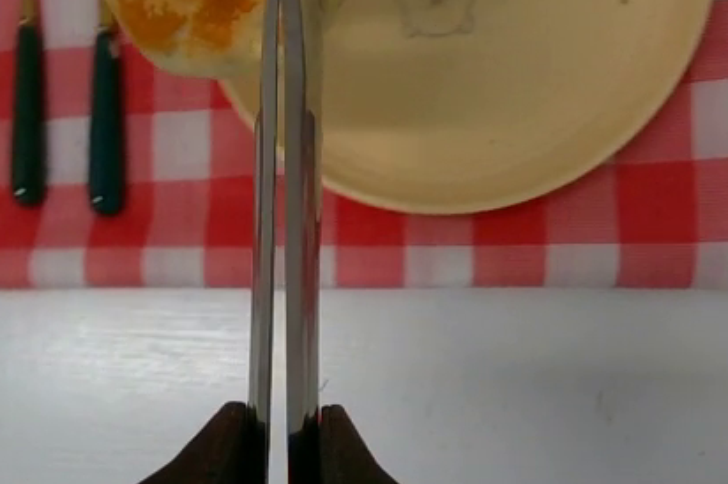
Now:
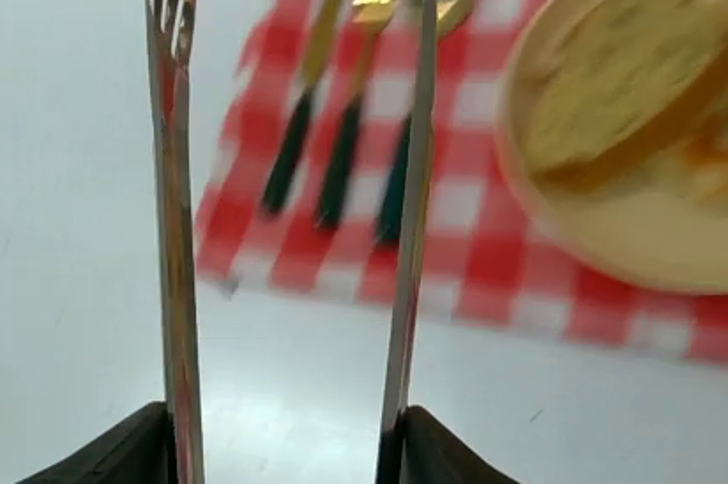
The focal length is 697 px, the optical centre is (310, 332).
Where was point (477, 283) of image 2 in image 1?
[221, 241]
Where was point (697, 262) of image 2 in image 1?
[464, 175]
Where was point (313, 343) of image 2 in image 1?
[51, 348]
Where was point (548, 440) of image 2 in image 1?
hidden
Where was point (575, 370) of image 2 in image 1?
[355, 323]
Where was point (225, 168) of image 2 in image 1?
out of view
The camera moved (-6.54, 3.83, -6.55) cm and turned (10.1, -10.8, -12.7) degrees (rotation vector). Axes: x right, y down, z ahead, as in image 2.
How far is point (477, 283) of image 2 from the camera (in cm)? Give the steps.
Same point in image 1: (221, 241)
Lens distortion: small
With the camera's turn undone = (221, 241) rotated by (-10.1, 10.8, 12.7) degrees = (361, 361)
Parallax in x = 361 - 477 = -116 px
Pixels from centre = 361 - 310 = 51 px
Depth = (focal length · move right - pixels from centre · move ahead) / parallax = (697 · (-6.54) - 51 · (-6.55)) / (-116) = (-4558.38 - (-334.05)) / (-116) = -4224.33 / (-116) = 36.4 cm
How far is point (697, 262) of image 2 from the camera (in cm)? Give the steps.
Same point in image 1: (464, 175)
Lens distortion: small
With the camera's turn undone = (464, 175) rotated by (-10.1, 10.8, 12.7) degrees = (623, 348)
Parallax in y = 348 - 262 = 86 px
Pixels from centre = 348 - 332 = 16 px
Depth = (focal length · move down - pixels from centre · move ahead) / parallax = (697 · 3.83 - 16 · (-6.55)) / 86 = (2669.51 - (-104.8)) / 86 = 2774.31 / 86 = 32.3 cm
